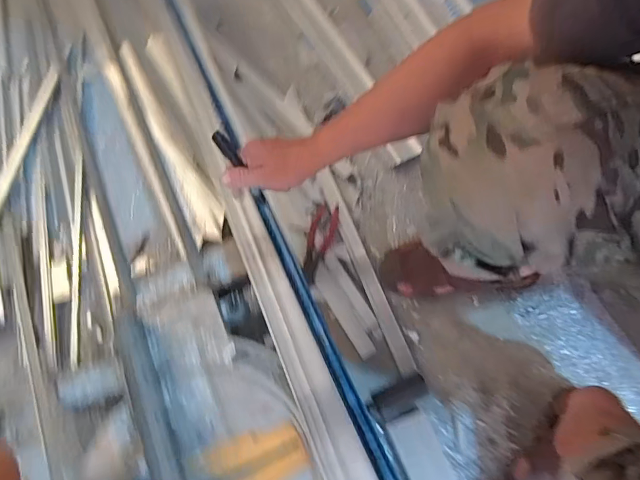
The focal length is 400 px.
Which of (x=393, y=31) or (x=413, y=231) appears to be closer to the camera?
(x=413, y=231)

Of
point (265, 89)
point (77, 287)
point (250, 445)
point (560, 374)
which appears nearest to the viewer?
point (250, 445)

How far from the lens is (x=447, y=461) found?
596 millimetres

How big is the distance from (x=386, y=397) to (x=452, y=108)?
402mm

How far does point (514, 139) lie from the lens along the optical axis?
0.821 feet

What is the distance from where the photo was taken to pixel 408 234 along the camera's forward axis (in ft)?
2.422

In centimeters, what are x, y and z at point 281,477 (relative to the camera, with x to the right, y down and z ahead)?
(-4.6, 29.0, 48.6)

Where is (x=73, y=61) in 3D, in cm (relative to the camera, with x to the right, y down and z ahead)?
(-56.0, -40.5, 90.7)

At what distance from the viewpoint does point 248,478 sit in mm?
486

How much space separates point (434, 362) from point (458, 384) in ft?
0.162

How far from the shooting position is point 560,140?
0.794 ft

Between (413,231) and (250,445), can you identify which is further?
(413,231)

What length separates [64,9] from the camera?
3.629 ft

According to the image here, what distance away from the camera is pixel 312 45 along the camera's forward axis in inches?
36.04

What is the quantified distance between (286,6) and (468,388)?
918 mm

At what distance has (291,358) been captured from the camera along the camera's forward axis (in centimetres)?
54.4

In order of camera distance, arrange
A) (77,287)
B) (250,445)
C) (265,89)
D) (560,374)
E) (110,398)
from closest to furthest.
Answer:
(250,445), (110,398), (560,374), (77,287), (265,89)

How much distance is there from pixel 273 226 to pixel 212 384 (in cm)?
22.8

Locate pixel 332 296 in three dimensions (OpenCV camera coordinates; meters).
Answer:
(0.022, 0.098, 0.695)

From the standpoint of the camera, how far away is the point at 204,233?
73.1cm

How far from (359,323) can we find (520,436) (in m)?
0.294

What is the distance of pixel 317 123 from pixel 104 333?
22.24 inches

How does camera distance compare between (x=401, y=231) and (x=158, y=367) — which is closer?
(x=158, y=367)
